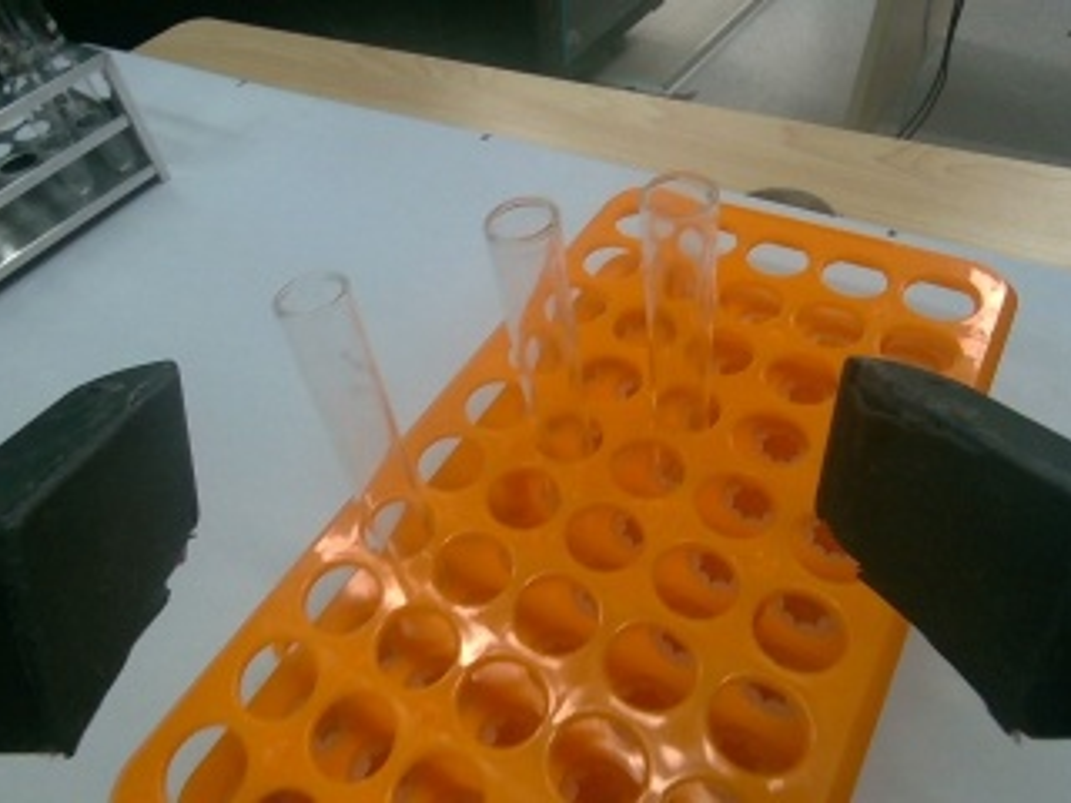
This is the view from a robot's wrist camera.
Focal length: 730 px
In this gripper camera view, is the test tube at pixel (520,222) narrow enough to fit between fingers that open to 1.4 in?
yes
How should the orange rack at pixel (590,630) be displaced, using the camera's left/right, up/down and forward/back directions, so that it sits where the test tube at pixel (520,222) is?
left by 0.7 in / up by 3.4 in / back by 0.5 in
